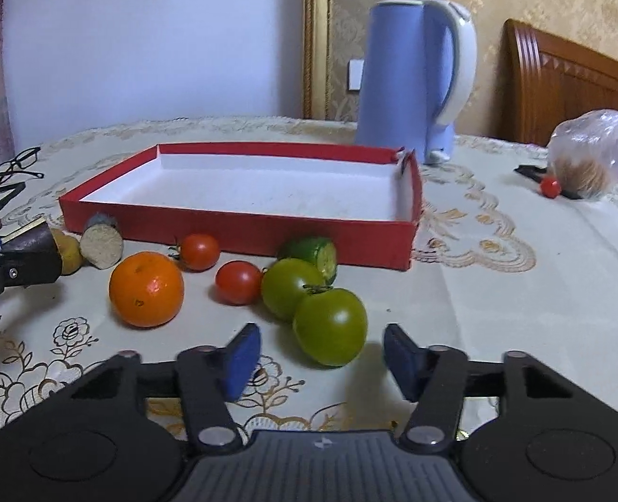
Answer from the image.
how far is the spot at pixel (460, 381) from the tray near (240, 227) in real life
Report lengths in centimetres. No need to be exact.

19cm

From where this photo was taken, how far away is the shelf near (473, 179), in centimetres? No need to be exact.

not in the image

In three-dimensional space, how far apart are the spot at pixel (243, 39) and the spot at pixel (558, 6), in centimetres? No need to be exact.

109cm

